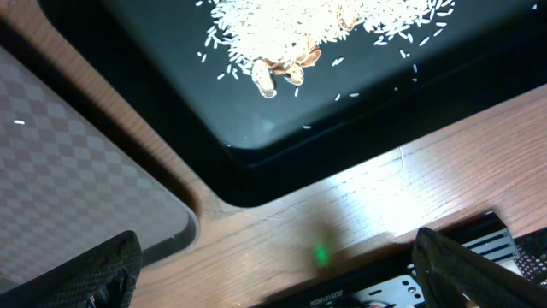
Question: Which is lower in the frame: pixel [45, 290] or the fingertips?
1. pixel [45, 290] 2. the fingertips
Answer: 1. pixel [45, 290]

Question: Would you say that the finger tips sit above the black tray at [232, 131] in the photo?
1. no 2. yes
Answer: 1. no

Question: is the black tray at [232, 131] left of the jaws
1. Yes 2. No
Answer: 1. Yes

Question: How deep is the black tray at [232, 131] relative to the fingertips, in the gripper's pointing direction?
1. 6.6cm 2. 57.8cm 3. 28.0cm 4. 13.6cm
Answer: 4. 13.6cm

